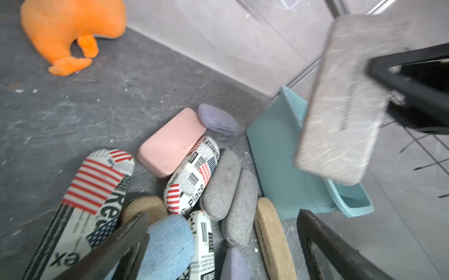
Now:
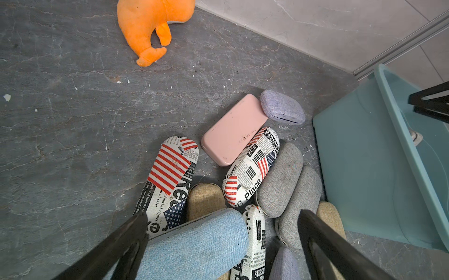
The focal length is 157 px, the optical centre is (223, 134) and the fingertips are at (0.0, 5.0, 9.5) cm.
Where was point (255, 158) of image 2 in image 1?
[197, 164]
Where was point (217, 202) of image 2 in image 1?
[157, 214]
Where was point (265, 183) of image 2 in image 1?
[208, 187]
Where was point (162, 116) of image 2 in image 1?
[85, 130]
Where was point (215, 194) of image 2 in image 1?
[155, 205]
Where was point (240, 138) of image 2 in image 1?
[180, 147]
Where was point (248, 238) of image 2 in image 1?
[194, 242]
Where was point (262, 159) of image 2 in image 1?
[203, 165]
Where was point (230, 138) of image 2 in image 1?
[170, 148]
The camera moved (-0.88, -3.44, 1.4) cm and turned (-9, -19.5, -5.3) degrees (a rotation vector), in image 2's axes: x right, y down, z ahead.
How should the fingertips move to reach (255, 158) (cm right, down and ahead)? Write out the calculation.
In image 1: (197, 164)
Lens distortion: small
With the camera's turn undone = (197, 164) rotated by (9, 19.5, 5.3) degrees = (249, 139)
Parallax in y = 139 - 158 = -19 px
Pixels from centre = 139 - 134 = 5 px
Depth = (focal length × move down - pixels from centre × move ahead) / parallax = (157 × (-3.44) - 5 × 1.4) / (-19) = (-540.08 - 7) / (-19) = -547.08 / (-19) = 28.8 cm
Right of the camera = (x - centre x) × depth / focal length = (255 - 223) × 28.8 / 157 = 5.9 cm
Down from the camera = (y - centre y) × depth / focal length = (158 - 134) × 28.8 / 157 = 4.4 cm
From the fingertips = (right, down, depth) - fingertips = (5.9, 4.4, 28.8) - (0.0, 5.0, 9.5) = (5.9, -0.6, 19.3) cm
Would closing now pinch that exact spot? no
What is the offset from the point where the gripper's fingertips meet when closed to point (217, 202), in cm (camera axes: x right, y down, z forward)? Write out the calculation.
In image 1: (157, 214)
Lens distortion: small
With the camera's turn undone = (157, 214) rotated by (9, 19.5, 5.3) degrees = (211, 177)
Parallax in y = 177 - 202 = -25 px
Pixels from centre = 177 - 134 = 43 px
Depth = (focal length × move down - pixels from centre × move ahead) / parallax = (157 × (-3.44) - 43 × 1.4) / (-25) = (-540.08 - 60.2) / (-25) = -600.28 / (-25) = 24.0 cm
Right of the camera ≈ -1.0 cm
Down from the camera ≈ 9.8 cm
From the fingertips = (right, down, depth) - fingertips = (-1.0, 9.8, 24.0) - (0.0, 5.0, 9.5) = (-1.0, 4.8, 14.5) cm
Would closing now pinch that exact spot? no
